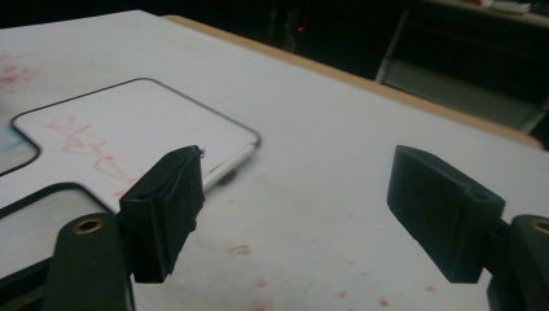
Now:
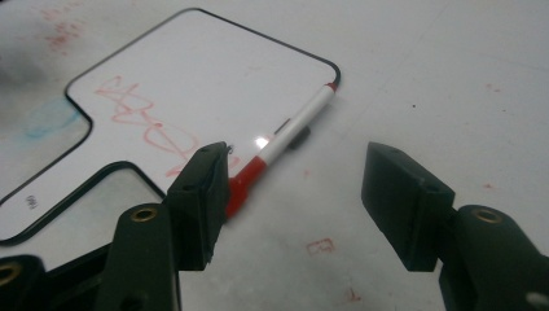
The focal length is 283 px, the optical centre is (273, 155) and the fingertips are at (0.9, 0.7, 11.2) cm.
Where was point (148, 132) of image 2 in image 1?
[98, 162]
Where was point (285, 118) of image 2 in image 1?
[217, 163]
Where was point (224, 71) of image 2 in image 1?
[172, 126]
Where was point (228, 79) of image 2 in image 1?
[174, 132]
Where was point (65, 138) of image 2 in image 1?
[4, 160]
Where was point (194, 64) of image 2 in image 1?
[146, 117]
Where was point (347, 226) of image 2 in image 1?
[259, 237]
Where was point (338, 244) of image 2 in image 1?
[252, 249]
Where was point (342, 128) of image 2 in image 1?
[260, 175]
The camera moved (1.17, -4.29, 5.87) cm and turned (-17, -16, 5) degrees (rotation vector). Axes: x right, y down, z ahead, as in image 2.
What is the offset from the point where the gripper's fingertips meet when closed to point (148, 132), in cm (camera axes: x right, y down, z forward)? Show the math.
In image 1: (98, 162)
Lens distortion: small
With the camera's turn undone = (98, 162) rotated by (17, 16, -5) degrees = (188, 91)
Parallax in y = 91 - 132 = -41 px
Pixels from centre = 91 - 155 = -64 px
Depth = (focal length * move down - pixels from centre * move ahead) / parallax = (283 * (-4.29) - (-64) * 5.87) / (-41) = (-1214.07 - (-375.68)) / (-41) = -838.39 / (-41) = 20.4 cm
Right of the camera = (x - centre x) * depth / focal length = (148 - 273) * 20.4 / 283 = -9.0 cm
Down from the camera = (y - centre y) * depth / focal length = (132 - 155) * 20.4 / 283 = -1.7 cm
From the fingertips = (right, down, depth) - fingertips = (-9.0, -1.7, 20.4) - (0.9, 0.7, 11.2) = (-9.9, -2.4, 9.2) cm
Between the fingers? no
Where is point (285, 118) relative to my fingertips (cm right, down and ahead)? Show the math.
In image 1: (217, 163)
Lens distortion: small
With the camera's turn undone = (217, 163) rotated by (17, 16, -5) degrees = (294, 79)
Parallax in y = 79 - 118 = -39 px
Pixels from centre = 79 - 155 = -76 px
Depth = (focal length * move down - pixels from centre * move ahead) / parallax = (283 * (-4.29) - (-76) * 5.87) / (-39) = (-1214.07 - (-446.12)) / (-39) = -767.95 / (-39) = 19.7 cm
Right of the camera = (x - centre x) * depth / focal length = (285 - 273) * 19.7 / 283 = 0.8 cm
Down from the camera = (y - centre y) * depth / focal length = (118 - 155) * 19.7 / 283 = -2.6 cm
From the fingertips = (right, down, depth) - fingertips = (0.8, -2.6, 19.7) - (0.9, 0.7, 11.2) = (-0.1, -3.3, 8.5) cm
Between the fingers? no
